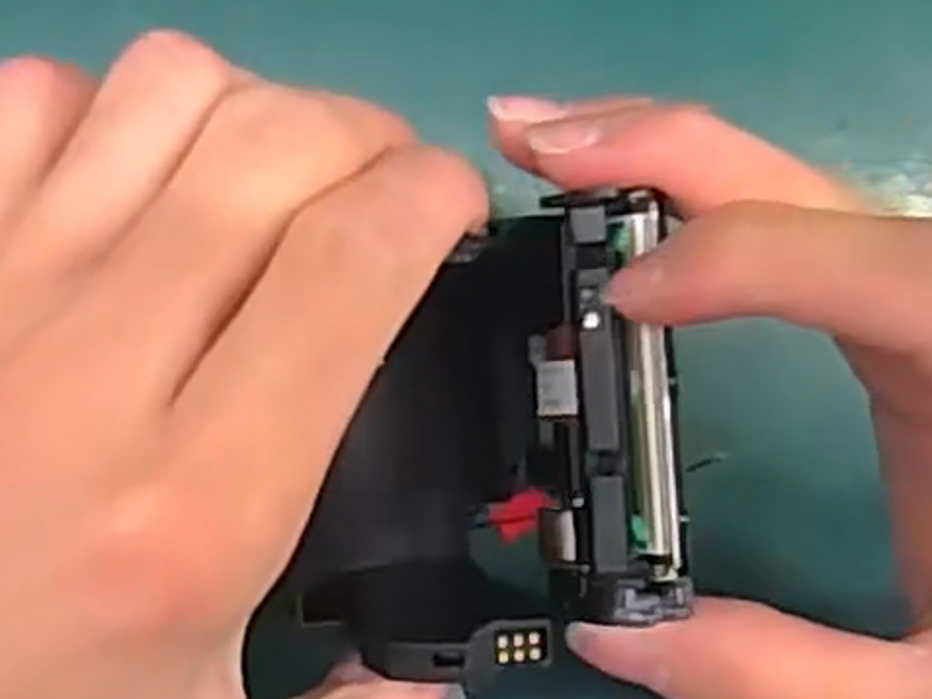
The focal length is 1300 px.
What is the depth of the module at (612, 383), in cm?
20.8
